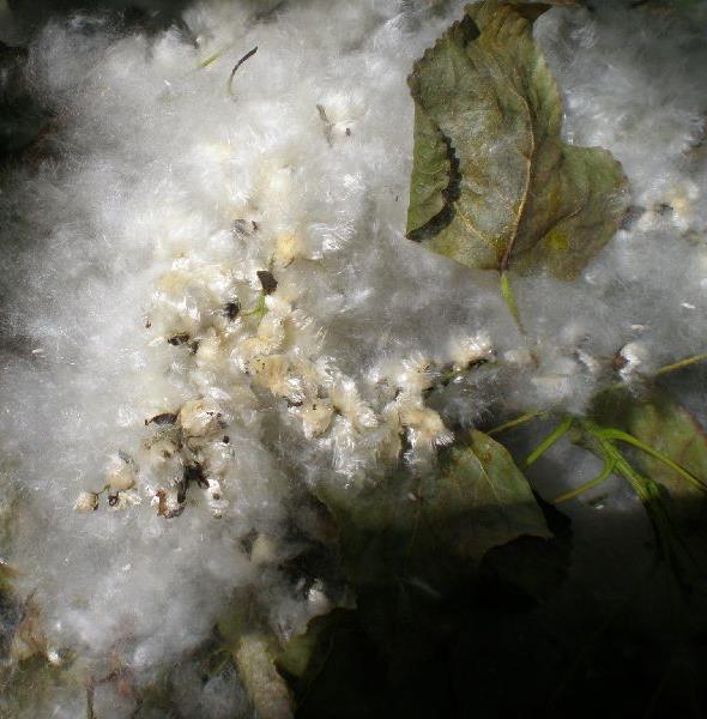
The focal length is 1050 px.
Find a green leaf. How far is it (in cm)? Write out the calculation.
Location: (435, 518)
Edges: (342, 549), (529, 489)
Apparent size = √((529 − 342)² + (549 − 489)²) = 196 px
Real size ≈ 4.5 cm
Distance from the camera = focal length × real size / apparent size = 1050 × 4.5 / 196 = 24.1 cm
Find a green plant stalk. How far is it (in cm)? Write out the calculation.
Location: (641, 491)
Edges: (590, 420), (677, 563)
Apparent size = √((677 − 590)² + (563 − 420)²) = 167 px
Real size ≈ 3.9 cm
Distance from the camera = focal length × real size / apparent size = 1050 × 3.9 / 167 = 24.5 cm
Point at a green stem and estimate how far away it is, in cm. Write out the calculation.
Location: (588, 484)
Edges: (553, 503), (615, 465)
Apparent size = √((615 − 553)² + (503 − 465)²) = 73 px
Real size ≈ 1.7 cm
Distance from the camera = focal length × real size / apparent size = 1050 × 1.7 / 73 = 24.5 cm
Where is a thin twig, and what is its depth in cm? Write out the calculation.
Location: (518, 421)
Edges: (487, 433), (547, 411)
Apparent size = √((547 − 487)² + (433 − 411)²) = 64 px
Real size ≈ 1.5 cm
Distance from the camera = focal length × real size / apparent size = 1050 × 1.5 / 64 = 24.6 cm
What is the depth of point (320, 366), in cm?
23.9
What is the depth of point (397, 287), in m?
0.249
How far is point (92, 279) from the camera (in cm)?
25.8
